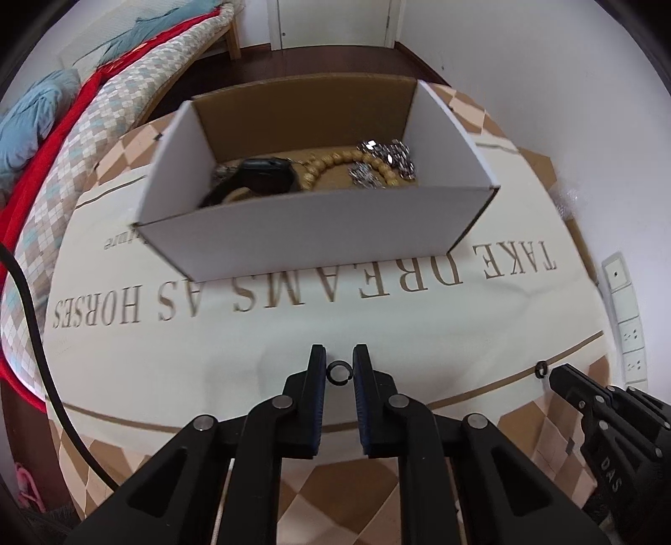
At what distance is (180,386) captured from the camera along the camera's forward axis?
0.427ft

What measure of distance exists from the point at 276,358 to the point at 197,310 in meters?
0.06

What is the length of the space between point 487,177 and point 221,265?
15.3 centimetres

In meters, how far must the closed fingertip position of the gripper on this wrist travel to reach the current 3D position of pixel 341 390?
0.03

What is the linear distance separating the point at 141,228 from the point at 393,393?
0.13 meters

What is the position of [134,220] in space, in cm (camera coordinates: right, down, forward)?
(-9.4, -3.0, 9.0)

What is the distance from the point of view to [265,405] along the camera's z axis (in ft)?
0.25

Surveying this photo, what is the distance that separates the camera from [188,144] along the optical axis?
5.38 inches

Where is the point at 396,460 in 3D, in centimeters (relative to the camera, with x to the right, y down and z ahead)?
(3.4, 10.1, 12.0)

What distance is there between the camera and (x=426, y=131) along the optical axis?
0.515 feet

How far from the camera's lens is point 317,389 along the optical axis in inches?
3.51

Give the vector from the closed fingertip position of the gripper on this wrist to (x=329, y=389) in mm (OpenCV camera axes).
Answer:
(-4, 24, 4)

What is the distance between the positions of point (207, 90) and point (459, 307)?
1663mm

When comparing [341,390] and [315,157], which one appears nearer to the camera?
[341,390]

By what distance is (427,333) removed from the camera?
14.9cm

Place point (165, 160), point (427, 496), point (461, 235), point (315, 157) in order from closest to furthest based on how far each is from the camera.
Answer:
point (427, 496)
point (165, 160)
point (461, 235)
point (315, 157)

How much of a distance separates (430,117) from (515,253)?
4.92 inches

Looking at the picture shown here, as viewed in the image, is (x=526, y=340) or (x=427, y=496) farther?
(x=526, y=340)

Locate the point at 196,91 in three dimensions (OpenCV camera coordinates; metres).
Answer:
(-0.840, -1.152, 1.040)

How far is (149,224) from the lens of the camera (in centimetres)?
9.1

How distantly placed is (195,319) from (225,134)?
146 millimetres

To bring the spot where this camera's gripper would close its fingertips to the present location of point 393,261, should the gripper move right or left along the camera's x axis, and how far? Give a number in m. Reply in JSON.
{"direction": "right", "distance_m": 0.037}

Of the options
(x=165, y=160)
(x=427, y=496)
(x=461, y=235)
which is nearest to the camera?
(x=427, y=496)

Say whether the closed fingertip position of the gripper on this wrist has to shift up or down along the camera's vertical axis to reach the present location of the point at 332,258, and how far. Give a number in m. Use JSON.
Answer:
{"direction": "up", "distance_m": 0.050}

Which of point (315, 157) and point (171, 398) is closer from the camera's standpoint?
point (171, 398)

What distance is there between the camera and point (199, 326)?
5.70 inches

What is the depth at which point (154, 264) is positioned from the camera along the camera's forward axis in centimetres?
15.9
